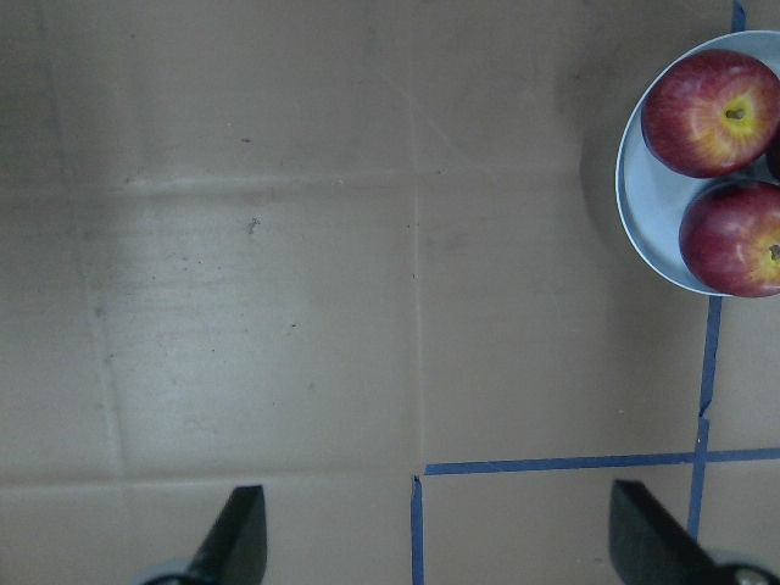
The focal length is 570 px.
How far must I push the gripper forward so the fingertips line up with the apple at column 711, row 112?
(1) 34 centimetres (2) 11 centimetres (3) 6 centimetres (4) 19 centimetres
4
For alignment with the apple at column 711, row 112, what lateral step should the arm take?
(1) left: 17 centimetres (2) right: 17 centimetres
2
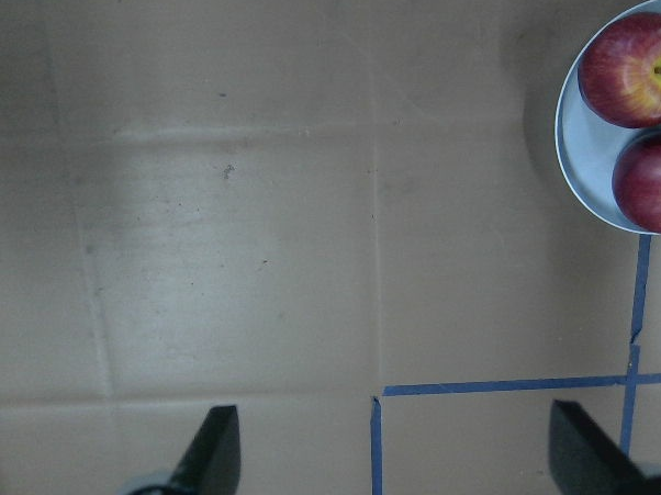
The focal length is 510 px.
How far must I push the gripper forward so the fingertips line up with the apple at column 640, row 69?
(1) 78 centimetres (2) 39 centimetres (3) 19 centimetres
3
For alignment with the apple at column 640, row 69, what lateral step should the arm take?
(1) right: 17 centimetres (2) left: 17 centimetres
1
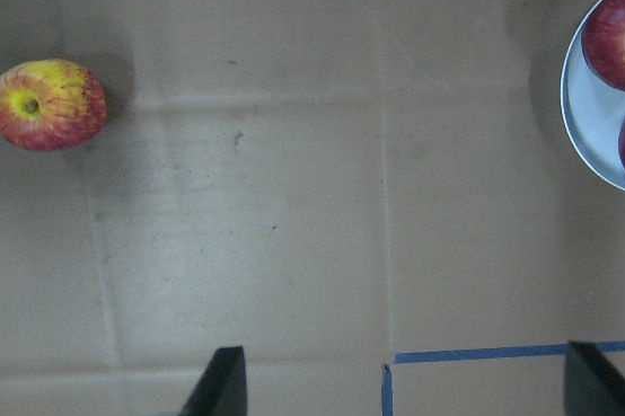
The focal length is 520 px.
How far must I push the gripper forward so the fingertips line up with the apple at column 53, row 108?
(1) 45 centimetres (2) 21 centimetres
2
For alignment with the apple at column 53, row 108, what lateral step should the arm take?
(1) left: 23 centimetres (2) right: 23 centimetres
1
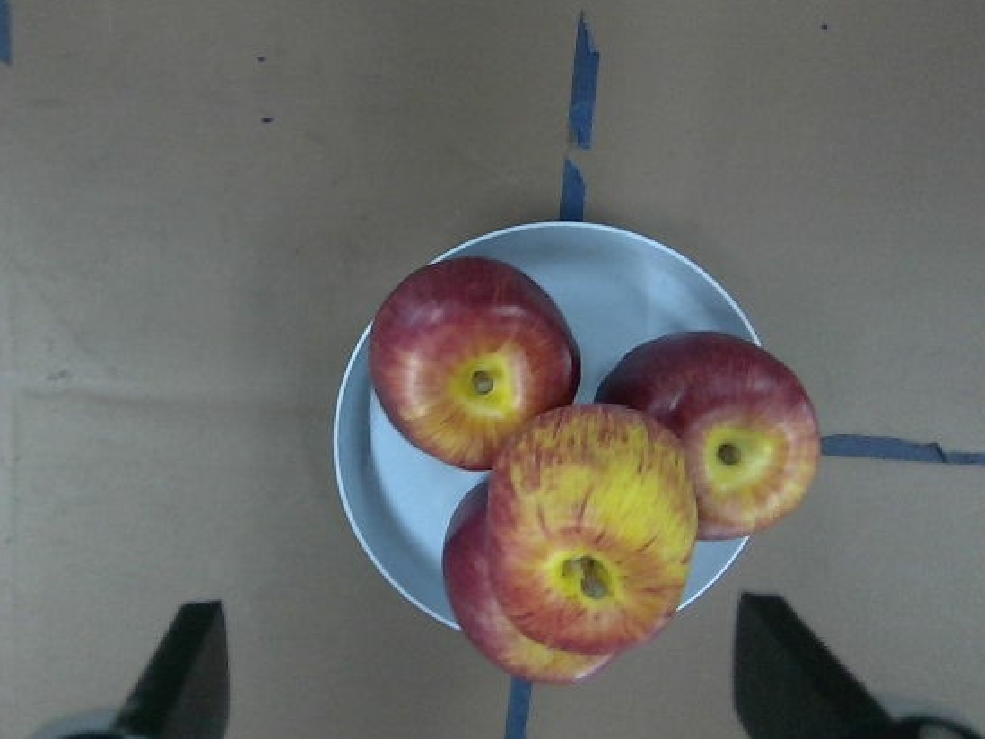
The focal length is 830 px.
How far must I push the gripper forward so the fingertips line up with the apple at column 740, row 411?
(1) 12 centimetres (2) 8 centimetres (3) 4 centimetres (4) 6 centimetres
1
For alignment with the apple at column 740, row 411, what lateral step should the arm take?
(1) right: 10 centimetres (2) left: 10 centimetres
1
